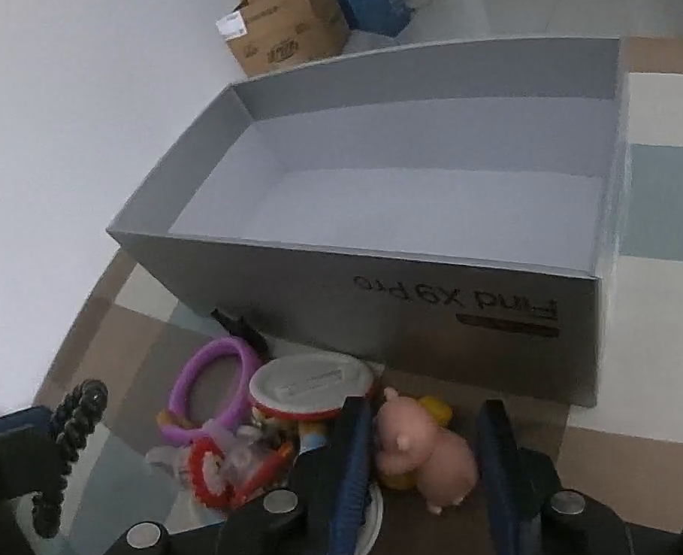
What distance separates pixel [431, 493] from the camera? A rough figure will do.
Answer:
0.11 m
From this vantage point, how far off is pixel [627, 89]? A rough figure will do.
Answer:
0.10 m
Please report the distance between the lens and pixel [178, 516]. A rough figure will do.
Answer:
0.15 m
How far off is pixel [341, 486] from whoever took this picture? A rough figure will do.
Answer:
0.08 m
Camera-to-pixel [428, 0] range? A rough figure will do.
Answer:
1.38 m
